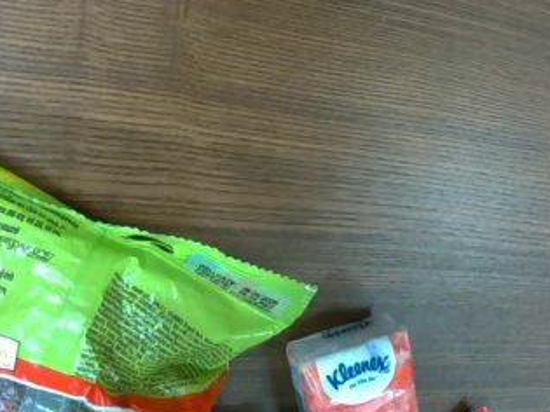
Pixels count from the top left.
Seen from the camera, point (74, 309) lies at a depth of 0.183 m.
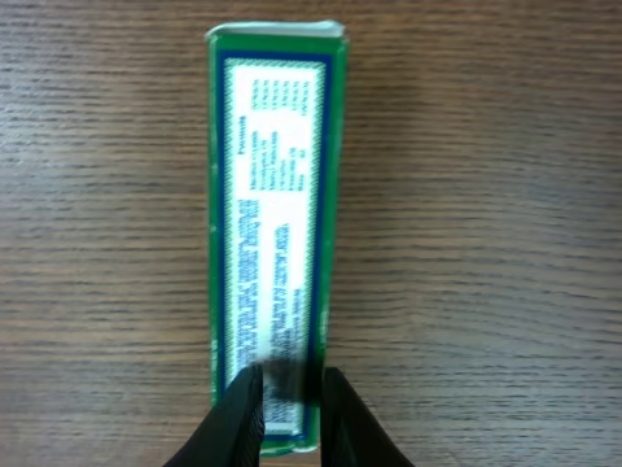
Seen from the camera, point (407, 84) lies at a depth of 0.111 m.
